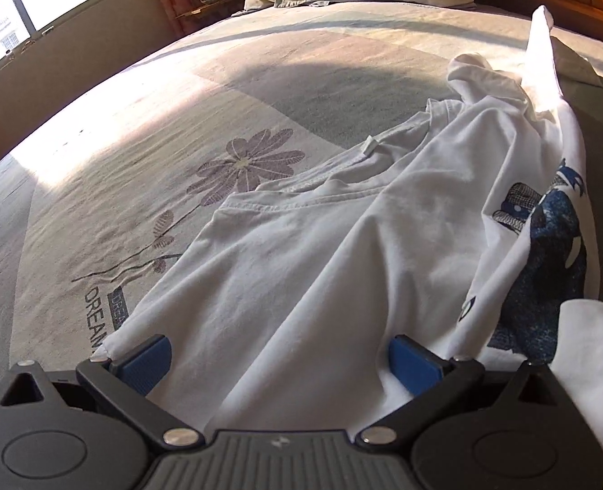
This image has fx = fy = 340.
Question: Who's closer to the camera, the surface at 31,70 or the surface at 258,400?
Answer: the surface at 258,400

Question: How far is the surface at 400,351 from where the picture was taken?
Answer: 123 mm

Question: how far between the surface at 31,70 and the surface at 167,236
Answer: 2280 mm

Question: In the actual world, the surface at 400,351 is how far from the surface at 276,375?
Answer: 52 mm

Question: dist the surface at 258,400 to the surface at 216,341?
Answer: 49 mm

